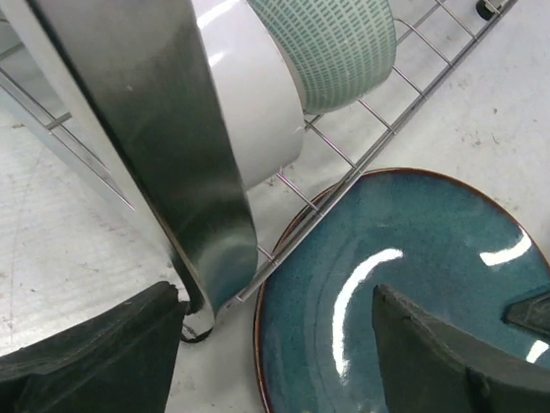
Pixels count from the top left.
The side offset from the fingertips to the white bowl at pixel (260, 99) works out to 0.5 cm to the left.
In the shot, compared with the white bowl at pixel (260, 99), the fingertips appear lower.
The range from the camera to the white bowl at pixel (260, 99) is 14.0 cm.
